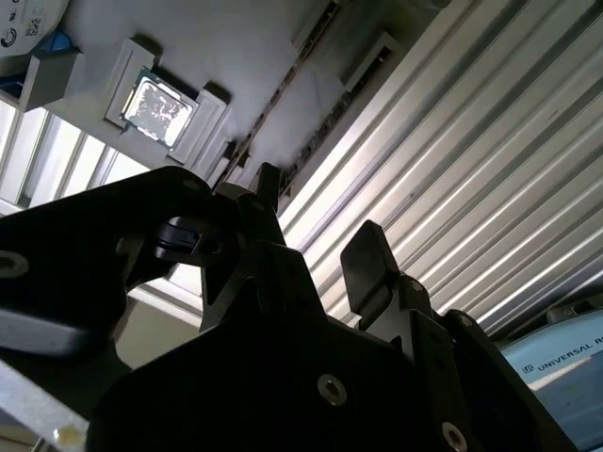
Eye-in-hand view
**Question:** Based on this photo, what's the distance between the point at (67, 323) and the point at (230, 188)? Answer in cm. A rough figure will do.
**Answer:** 7 cm

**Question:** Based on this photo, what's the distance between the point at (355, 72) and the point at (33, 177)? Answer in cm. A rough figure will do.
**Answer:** 24 cm

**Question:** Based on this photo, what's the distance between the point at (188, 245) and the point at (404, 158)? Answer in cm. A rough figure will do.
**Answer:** 20 cm

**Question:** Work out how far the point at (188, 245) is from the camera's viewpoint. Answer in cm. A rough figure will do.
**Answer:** 10 cm

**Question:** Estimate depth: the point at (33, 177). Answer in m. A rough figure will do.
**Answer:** 0.27 m

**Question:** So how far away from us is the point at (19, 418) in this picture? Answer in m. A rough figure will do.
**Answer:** 0.06 m

